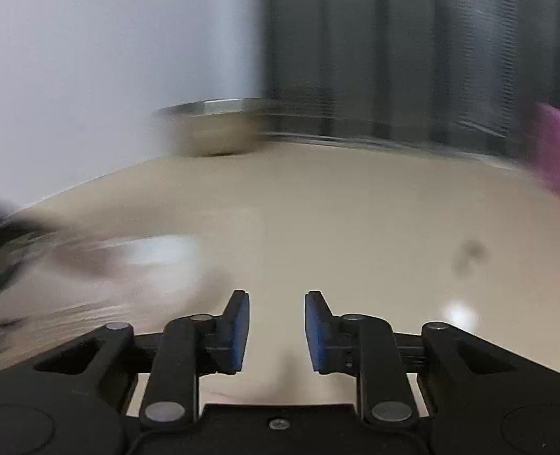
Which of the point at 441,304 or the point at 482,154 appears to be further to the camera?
the point at 482,154

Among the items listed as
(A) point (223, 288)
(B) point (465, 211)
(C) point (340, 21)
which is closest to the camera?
(A) point (223, 288)

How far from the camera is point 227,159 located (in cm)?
76.5

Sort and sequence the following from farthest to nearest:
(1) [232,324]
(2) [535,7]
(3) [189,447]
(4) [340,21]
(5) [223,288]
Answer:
(4) [340,21]
(2) [535,7]
(5) [223,288]
(1) [232,324]
(3) [189,447]

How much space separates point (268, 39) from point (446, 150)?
50.3 centimetres

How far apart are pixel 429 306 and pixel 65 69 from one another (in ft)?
2.258

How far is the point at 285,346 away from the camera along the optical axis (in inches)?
10.71

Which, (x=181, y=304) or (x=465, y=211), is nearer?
(x=181, y=304)

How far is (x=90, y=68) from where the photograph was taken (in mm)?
635

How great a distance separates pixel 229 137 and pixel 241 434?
76.8cm

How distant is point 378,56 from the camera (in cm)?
76.9

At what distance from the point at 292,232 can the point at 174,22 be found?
659mm

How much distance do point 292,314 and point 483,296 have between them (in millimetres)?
171

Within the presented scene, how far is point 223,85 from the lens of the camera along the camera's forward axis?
1.000 metres

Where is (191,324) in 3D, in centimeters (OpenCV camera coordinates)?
(-2.2, 2.4, 9.2)

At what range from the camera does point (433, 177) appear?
607mm

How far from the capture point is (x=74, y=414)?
5.1cm

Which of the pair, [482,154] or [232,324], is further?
[482,154]

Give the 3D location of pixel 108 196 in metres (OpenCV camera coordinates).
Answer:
(-0.279, -0.049, 0.587)

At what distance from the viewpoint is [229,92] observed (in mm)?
1004

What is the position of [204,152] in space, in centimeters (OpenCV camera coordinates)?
(-16.0, -15.8, 79.4)

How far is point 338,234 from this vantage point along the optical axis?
43.8cm

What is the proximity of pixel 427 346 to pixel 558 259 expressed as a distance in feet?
1.231
